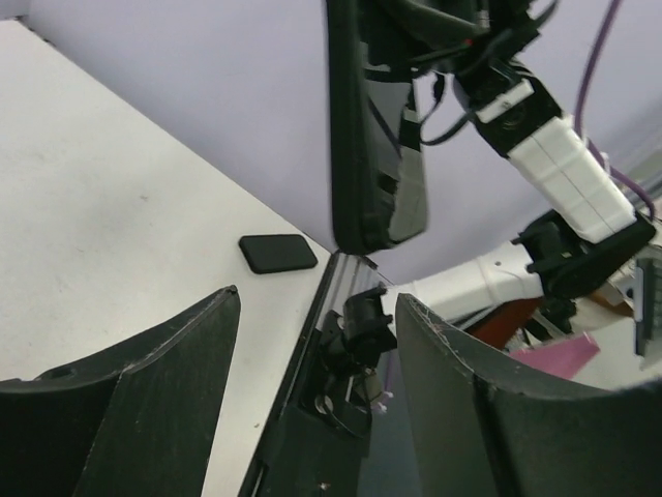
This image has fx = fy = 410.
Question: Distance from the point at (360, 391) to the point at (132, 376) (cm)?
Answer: 59.5 cm

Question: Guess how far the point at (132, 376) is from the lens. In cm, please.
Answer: 7.4 cm

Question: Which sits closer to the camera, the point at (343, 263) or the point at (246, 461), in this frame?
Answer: the point at (246, 461)

